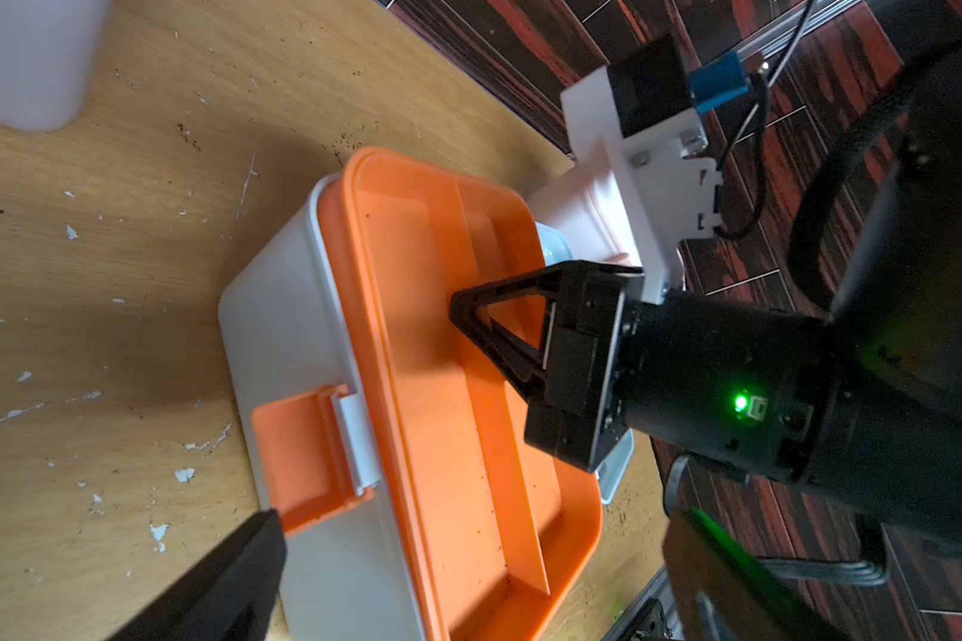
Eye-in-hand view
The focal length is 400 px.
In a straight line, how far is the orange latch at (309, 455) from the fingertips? Around 69 millimeters to the orange latch at (309, 455).
